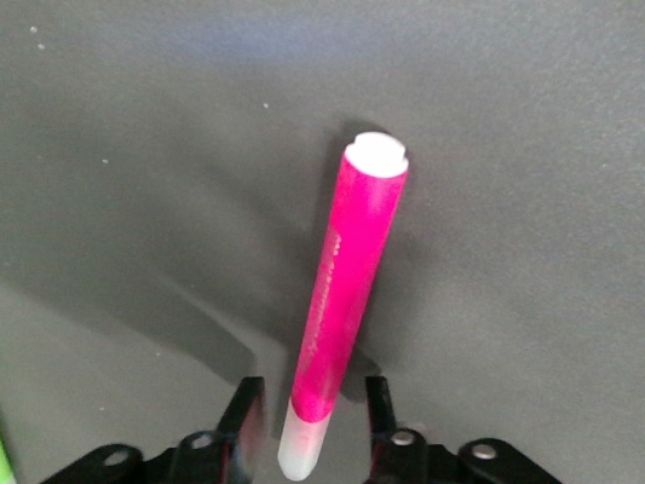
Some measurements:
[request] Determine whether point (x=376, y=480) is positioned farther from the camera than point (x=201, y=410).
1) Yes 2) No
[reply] 2) No
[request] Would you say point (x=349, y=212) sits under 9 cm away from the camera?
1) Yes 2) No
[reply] 2) No
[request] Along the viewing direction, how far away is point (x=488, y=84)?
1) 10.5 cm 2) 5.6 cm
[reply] 1) 10.5 cm
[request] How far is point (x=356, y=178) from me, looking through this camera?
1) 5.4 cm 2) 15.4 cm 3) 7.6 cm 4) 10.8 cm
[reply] 4) 10.8 cm
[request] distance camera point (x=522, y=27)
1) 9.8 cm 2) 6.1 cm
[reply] 1) 9.8 cm
